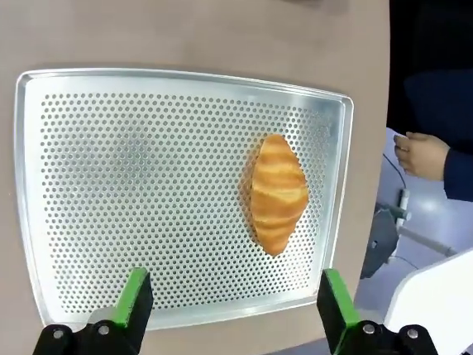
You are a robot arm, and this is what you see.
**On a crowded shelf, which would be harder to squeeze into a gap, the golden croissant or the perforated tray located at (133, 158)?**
the perforated tray

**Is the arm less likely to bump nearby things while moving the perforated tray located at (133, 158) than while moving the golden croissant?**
no

